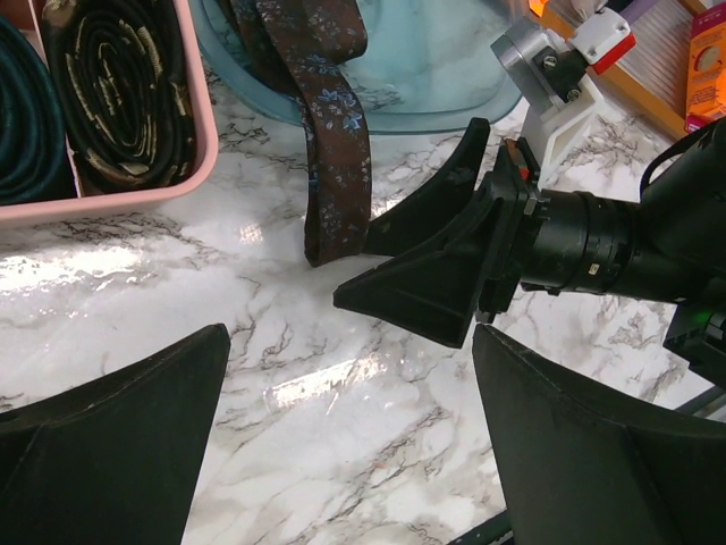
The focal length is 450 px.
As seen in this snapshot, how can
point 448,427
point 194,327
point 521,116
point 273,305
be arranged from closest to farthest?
point 194,327 → point 273,305 → point 448,427 → point 521,116

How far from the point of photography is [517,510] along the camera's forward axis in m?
0.107

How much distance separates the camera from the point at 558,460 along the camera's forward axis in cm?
8.3

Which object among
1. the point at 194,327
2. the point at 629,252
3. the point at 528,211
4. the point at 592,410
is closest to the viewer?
the point at 592,410

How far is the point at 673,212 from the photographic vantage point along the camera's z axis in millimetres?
205

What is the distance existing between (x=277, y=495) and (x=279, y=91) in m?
0.267

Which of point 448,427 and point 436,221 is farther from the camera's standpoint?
point 448,427

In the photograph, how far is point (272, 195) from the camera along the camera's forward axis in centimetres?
31.6

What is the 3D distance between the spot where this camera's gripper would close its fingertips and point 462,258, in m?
0.103

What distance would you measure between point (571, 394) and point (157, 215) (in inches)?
10.55

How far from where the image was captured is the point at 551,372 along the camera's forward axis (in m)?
0.097

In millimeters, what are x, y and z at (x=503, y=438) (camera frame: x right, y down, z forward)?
(36, 42, 117)

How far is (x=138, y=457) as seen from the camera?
0.092 metres

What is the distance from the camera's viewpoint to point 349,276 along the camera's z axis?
34.2 cm

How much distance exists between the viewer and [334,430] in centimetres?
33.3

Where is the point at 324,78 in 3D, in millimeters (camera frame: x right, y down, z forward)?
(-23, -112, 249)

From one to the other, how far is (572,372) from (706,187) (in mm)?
144

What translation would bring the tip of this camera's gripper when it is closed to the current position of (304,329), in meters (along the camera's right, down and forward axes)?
(-0.038, 0.019, 0.175)

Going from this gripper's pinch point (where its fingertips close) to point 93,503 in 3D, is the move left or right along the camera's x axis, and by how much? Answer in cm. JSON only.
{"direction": "left", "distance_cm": 4.2}

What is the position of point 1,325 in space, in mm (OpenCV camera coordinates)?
(-202, 26, 243)

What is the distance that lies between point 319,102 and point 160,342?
17.6 cm

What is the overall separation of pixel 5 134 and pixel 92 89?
5.4 cm

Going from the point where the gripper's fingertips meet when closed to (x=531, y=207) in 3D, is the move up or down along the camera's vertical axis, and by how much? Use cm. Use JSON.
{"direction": "up", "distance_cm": 5.2}

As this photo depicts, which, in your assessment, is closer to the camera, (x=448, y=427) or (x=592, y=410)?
(x=592, y=410)

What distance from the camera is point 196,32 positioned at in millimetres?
221

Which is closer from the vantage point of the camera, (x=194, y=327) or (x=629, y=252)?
(x=629, y=252)

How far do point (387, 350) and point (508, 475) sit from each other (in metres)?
0.244
